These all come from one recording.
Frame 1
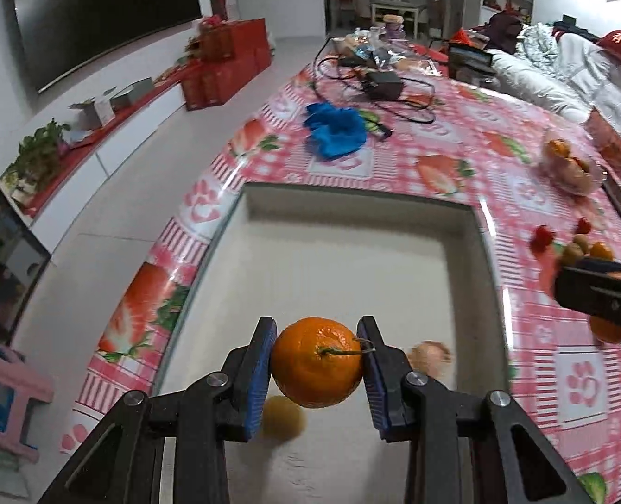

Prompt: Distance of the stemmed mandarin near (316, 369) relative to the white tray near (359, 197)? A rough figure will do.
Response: 17 cm

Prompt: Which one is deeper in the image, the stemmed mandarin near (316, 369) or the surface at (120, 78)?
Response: the surface at (120, 78)

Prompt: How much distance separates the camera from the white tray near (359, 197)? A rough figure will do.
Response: 23 cm

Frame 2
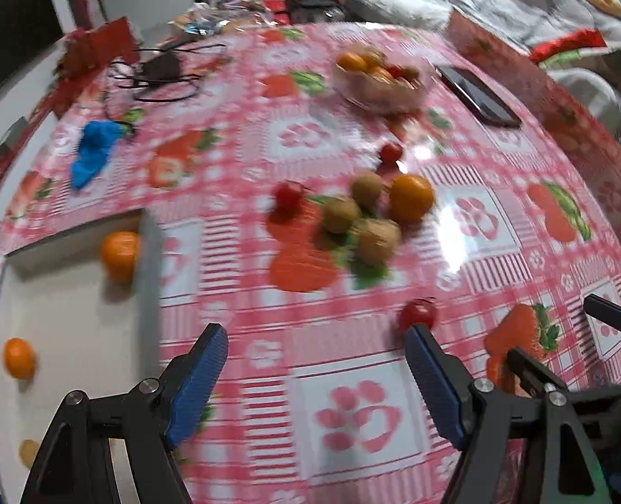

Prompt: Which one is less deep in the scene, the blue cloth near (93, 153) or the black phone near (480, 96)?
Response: the blue cloth

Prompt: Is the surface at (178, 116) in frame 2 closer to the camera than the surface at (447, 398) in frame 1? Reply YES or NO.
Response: NO

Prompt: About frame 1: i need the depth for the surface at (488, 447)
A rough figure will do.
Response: 5 cm

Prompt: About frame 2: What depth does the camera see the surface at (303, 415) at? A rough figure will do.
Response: 14 cm

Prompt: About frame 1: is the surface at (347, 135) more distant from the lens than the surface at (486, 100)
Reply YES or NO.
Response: NO

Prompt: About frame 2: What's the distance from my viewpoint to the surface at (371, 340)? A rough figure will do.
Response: 16 cm

